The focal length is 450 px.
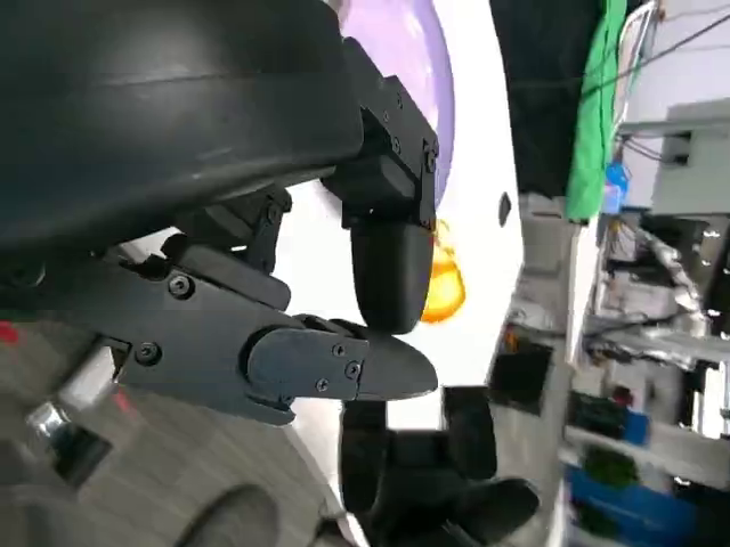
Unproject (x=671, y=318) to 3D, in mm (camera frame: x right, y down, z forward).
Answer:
(1386, 201, 2055)

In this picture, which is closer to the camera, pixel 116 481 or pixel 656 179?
pixel 116 481

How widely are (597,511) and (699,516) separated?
2.659 ft

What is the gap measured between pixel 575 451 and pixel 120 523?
14.781 feet

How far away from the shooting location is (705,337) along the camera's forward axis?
1.975 m

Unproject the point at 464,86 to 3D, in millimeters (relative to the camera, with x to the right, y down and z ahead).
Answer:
(106, -216, 508)

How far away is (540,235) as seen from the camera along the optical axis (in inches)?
51.94

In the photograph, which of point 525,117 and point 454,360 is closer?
point 454,360

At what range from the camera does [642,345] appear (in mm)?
2115

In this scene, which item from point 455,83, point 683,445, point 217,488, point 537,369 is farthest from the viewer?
point 683,445

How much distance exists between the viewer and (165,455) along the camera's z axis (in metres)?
1.061

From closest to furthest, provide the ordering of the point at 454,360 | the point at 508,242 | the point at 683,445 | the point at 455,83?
the point at 455,83 → the point at 454,360 → the point at 508,242 → the point at 683,445

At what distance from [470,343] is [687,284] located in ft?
6.308

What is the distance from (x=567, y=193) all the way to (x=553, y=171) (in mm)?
56

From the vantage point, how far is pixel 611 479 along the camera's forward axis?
4.258 m

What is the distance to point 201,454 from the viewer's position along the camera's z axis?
115.4 cm

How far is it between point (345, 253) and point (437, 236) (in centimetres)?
11.3

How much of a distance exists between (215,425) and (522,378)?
168.2cm

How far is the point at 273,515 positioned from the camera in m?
1.426

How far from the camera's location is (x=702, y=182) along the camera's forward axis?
124.2 centimetres

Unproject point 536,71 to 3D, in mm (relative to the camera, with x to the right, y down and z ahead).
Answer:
(311, -385, 838)

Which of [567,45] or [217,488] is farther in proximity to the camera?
[217,488]

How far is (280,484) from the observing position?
144.5cm
